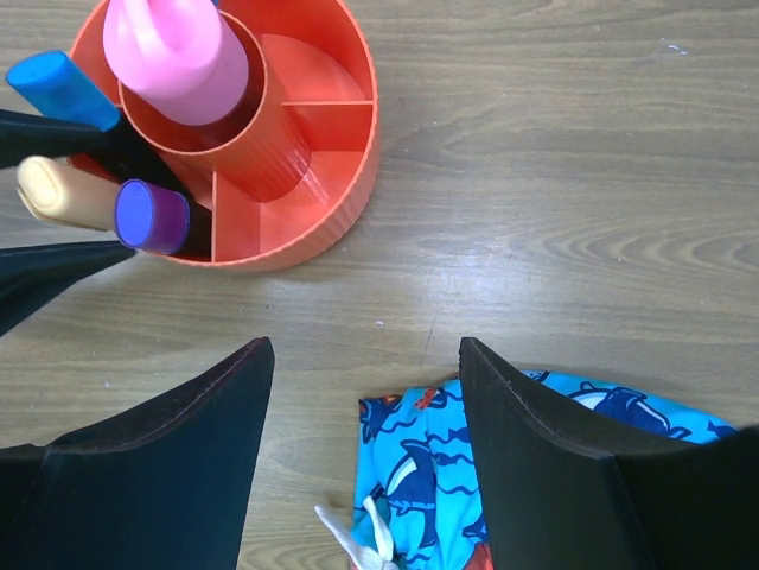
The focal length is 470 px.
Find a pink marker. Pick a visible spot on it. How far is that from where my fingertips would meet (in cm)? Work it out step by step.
Where the fingertips would meet: pixel (363, 349), depth ~ 14.9 cm
Pink marker: pixel (172, 50), depth ~ 15.3 cm
Ahead = object depth - fingertip depth = 15.3 - 14.9 = 0.4 cm
Right of the fingertips ~ -6.4 cm
Down from the fingertips ~ -9.8 cm
Distance = sqrt(ahead**2 + right**2 + down**2) = sqrt(0.4**2 + (-6.4)**2 + (-9.8)**2) = 11.7 cm
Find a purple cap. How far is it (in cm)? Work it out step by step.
Location: (151, 214)
Edges: (141, 248), (162, 187)
Span in pixels = sqrt((162 - 141)**2 + (248 - 187)**2) = 65 px
Actual span ~ 2.5 cm
Depth = focal length * actual span / span in pixels = 470 * 2.5 / 65 = 18.1 cm
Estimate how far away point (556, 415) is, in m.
0.084
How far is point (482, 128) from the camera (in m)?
0.303
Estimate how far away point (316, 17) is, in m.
0.240
